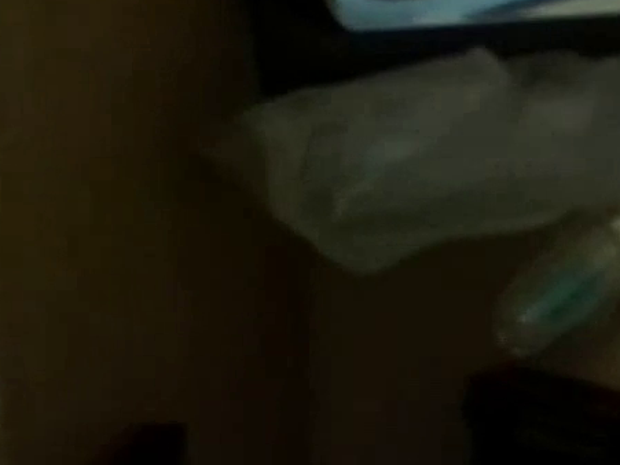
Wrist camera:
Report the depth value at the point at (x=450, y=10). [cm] 17.6 cm.
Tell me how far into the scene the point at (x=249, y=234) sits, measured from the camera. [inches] 7.2 in.
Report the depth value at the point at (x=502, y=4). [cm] 17.4 cm.
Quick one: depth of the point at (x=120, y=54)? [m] 0.151 m.
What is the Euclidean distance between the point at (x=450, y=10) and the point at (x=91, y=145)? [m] 0.068 m.
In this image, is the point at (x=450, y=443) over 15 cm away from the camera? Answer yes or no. Yes.
